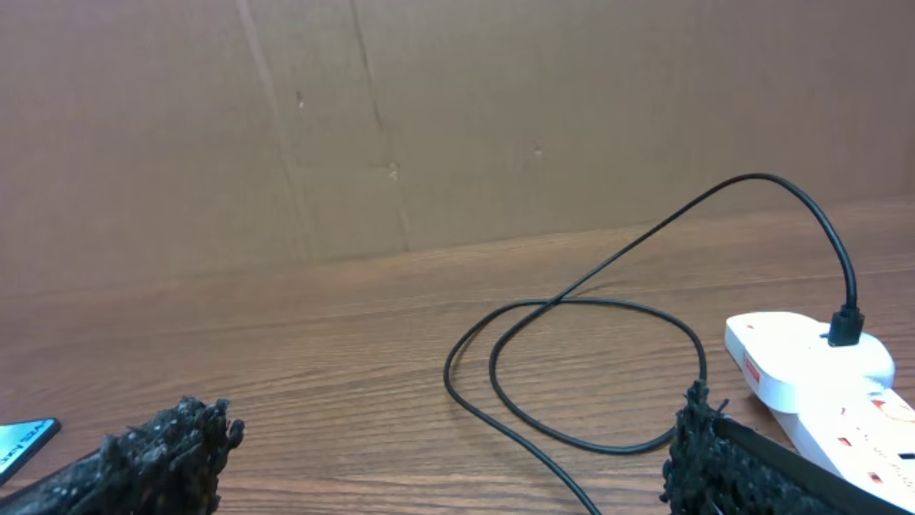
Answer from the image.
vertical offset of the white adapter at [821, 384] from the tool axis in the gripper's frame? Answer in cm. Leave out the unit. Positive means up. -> -10.6
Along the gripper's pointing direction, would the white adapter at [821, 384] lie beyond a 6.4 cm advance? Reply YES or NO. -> YES
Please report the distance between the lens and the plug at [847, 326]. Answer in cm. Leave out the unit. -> 26.7
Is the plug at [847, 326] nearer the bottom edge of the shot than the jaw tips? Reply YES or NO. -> NO
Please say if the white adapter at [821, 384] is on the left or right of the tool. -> right
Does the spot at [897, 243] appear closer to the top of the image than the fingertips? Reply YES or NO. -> YES
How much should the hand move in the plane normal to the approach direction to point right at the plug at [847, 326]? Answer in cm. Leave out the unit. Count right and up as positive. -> 22.8, -7.7
